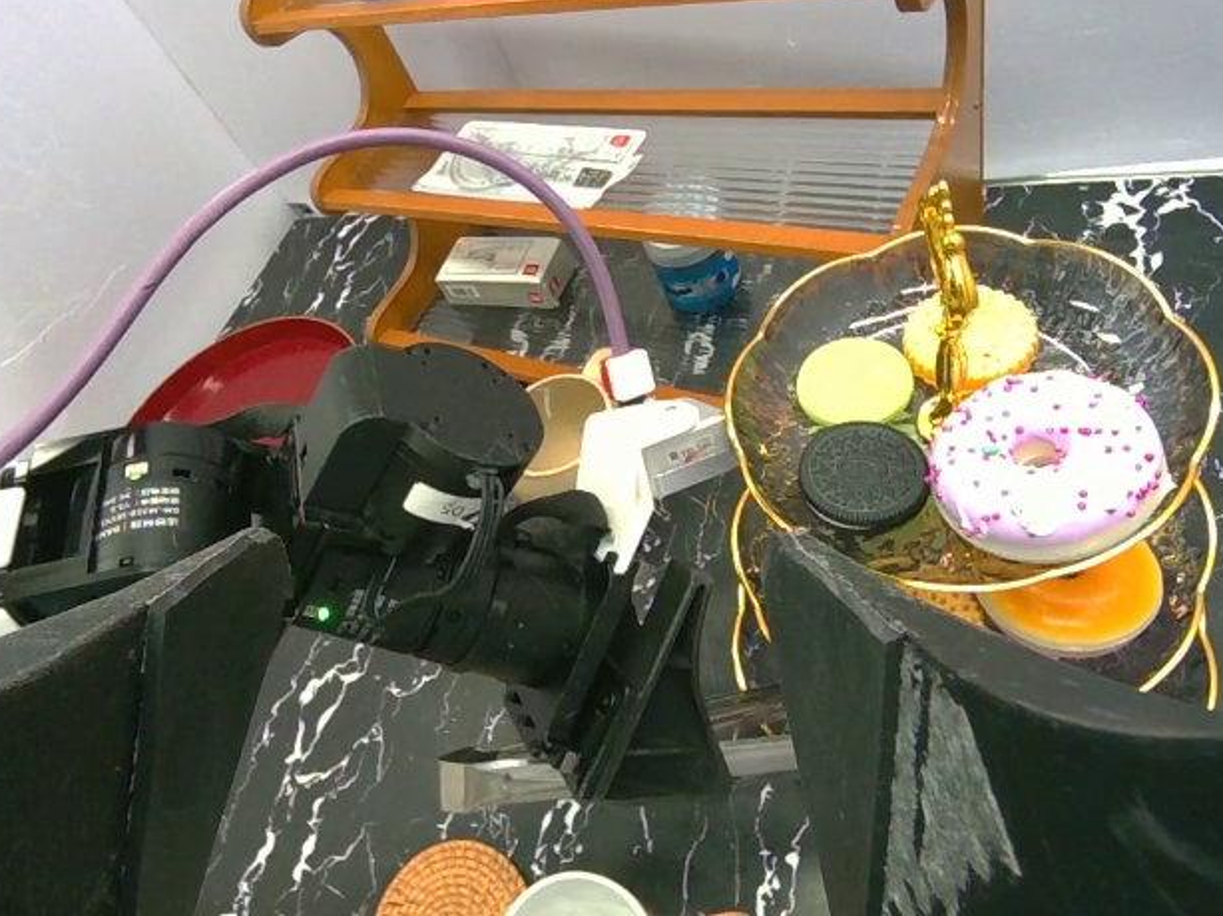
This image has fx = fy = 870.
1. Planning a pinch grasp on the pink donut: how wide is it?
0.067 m
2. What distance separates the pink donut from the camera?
0.260 m
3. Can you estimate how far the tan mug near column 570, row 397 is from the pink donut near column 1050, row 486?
0.375 m
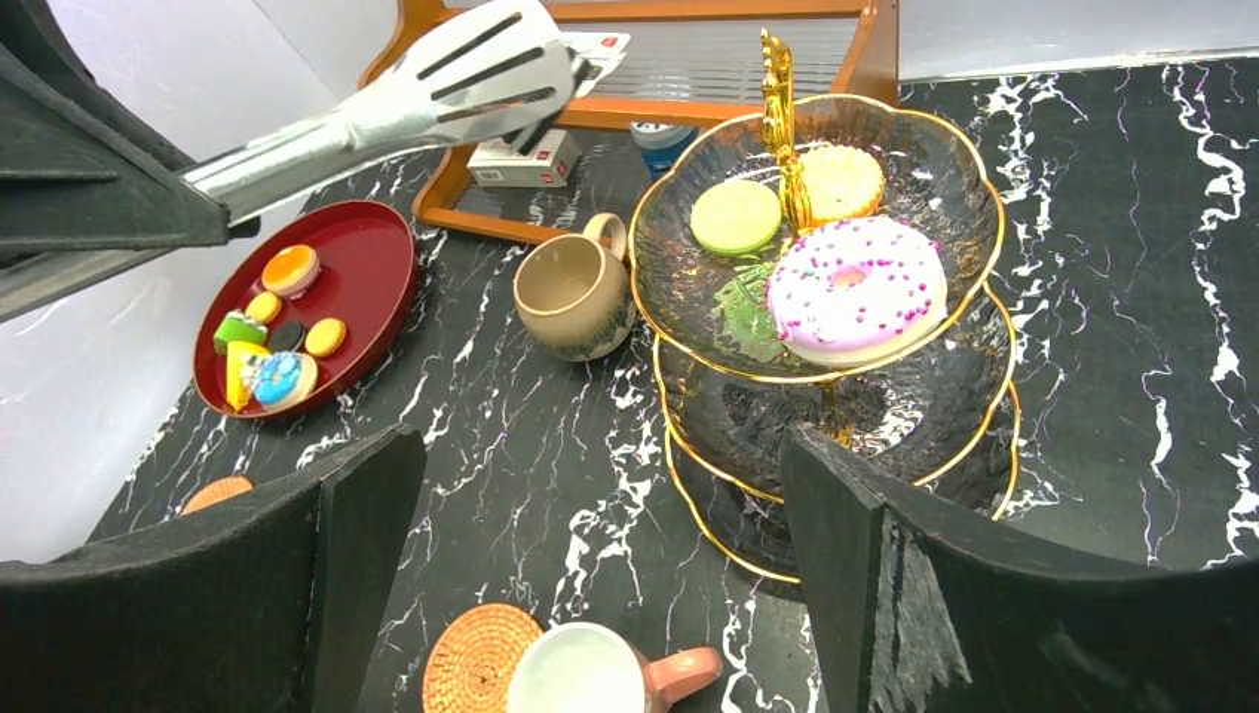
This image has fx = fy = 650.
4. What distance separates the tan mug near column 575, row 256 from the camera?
0.563 m
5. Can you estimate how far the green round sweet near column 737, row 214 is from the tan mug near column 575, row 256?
0.267 m
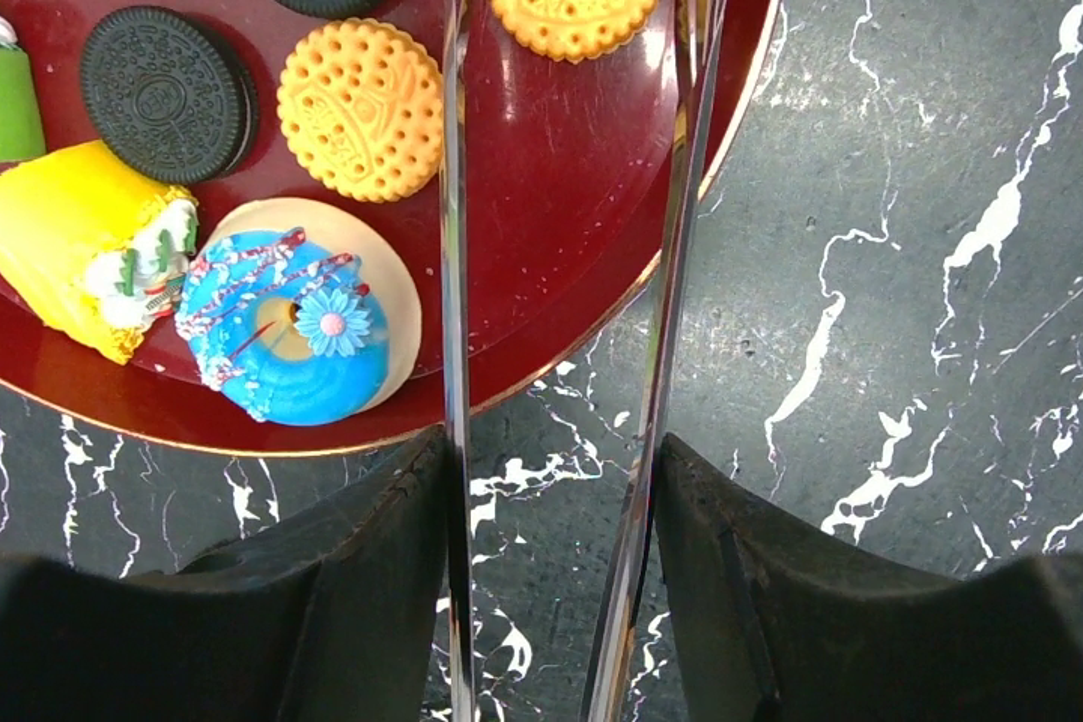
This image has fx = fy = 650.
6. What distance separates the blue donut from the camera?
0.173 m
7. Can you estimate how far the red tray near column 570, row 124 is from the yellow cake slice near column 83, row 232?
0.134 m
